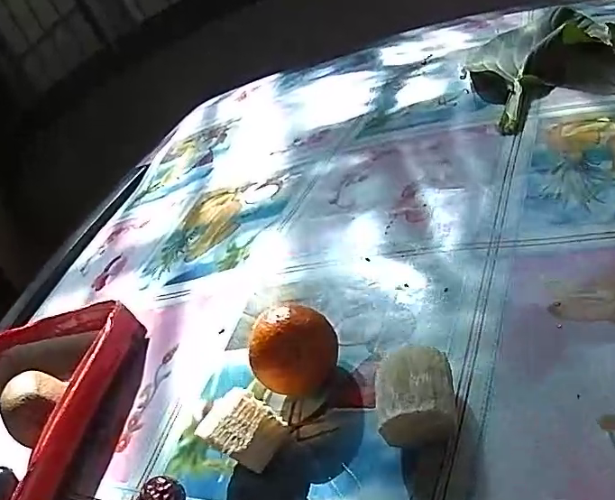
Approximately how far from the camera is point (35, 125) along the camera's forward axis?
1866mm

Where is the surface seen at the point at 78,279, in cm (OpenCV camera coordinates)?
(-22.2, 1.8, 50.8)

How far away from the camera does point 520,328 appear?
20.2 centimetres

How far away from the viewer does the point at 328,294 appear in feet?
0.916

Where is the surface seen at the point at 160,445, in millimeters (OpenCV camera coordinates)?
(-74, 90, 252)

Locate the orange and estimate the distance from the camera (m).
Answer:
(294, 347), 0.212 m

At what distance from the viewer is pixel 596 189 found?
0.824 ft

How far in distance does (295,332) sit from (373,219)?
0.403ft

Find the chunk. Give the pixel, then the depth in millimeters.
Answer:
(417, 395), 169 millimeters

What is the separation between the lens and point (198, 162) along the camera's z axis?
0.588 metres

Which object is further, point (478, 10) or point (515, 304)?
point (478, 10)

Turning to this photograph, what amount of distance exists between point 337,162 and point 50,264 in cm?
36.2

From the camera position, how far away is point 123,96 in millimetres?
1669

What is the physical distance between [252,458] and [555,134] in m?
0.255

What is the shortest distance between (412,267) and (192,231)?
0.228 m

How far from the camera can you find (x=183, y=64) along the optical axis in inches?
60.70

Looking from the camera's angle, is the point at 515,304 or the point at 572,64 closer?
the point at 515,304

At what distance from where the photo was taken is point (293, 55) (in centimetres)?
142.3

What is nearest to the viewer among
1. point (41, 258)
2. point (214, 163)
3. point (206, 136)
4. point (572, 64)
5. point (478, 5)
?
point (572, 64)
